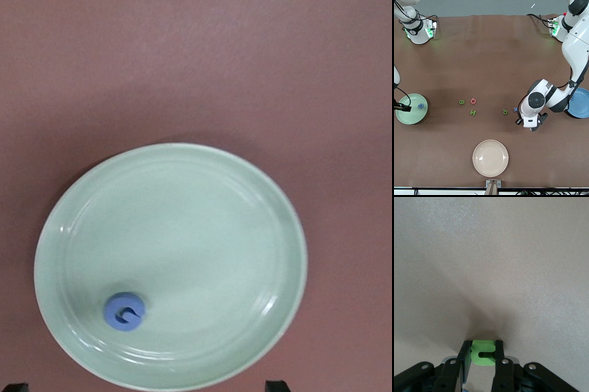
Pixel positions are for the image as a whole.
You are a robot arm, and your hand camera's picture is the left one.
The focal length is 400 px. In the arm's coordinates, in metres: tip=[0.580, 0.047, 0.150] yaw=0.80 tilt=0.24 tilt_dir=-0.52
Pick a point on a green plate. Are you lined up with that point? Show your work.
Green plate: pixel (181, 231)
Going straight down, the gripper lands at: (144, 254)
Gap right in the picture ≈ 0.029 m
Gap up in the picture ≈ 0.017 m
Picture right, in the arm's axes = (cos(yaw), sin(yaw)) = (cos(0.80), sin(0.80)) = (0.697, 0.717)
Picture up, in the arm's axes = (-sin(yaw), cos(yaw)) = (-0.717, 0.697)
Move = gap right * picture right + gap up * picture up = 0.029 * (0.697, 0.717) + 0.017 * (-0.717, 0.697) = (0.008, 0.033) m
New position = tip + move = (0.580, 0.047) + (0.008, 0.033) = (0.588, 0.080) m
Distance to move = sqrt(0.008^2 + 0.033^2) = 0.034 m
Lined up (within 0.02 m)? 0.034 >= 0.02, so no
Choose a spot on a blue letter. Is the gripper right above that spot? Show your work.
Blue letter: pixel (124, 311)
Going straight down, the gripper lands at: (144, 254)
Gap right in the picture ≈ -0.018 m
Gap up in the picture ≈ -0.045 m
Picture right, in the arm's axes = (cos(yaw), sin(yaw)) = (cos(0.80), sin(0.80)) = (0.697, 0.717)
Picture up, in the arm's axes = (-sin(yaw), cos(yaw)) = (-0.717, 0.697)
Move = gap right * picture right + gap up * picture up = -0.018 * (0.697, 0.717) + (-0.045) * (-0.717, 0.697) = (0.020, -0.044) m
New position = tip + move = (0.580, 0.047) + (0.020, -0.044) = (0.600, 0.003) m
Distance to move = sqrt(0.020^2 + (-0.044)^2) = 0.048 m
Lined up (within 0.02 m)? 0.048 >= 0.02, so no
